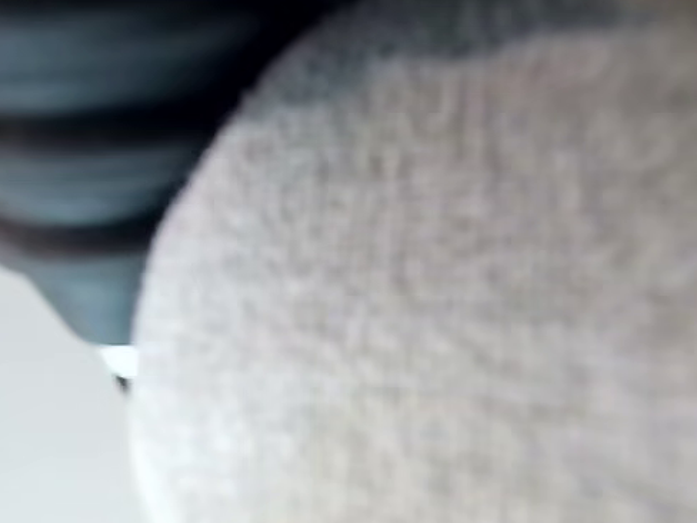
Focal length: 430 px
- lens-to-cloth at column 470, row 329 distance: 47 mm.
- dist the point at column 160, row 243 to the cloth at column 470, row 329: 45 mm.
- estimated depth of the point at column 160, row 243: 62 mm.
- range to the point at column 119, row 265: 62 mm.
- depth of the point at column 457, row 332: 47 mm.
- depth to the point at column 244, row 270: 55 mm.
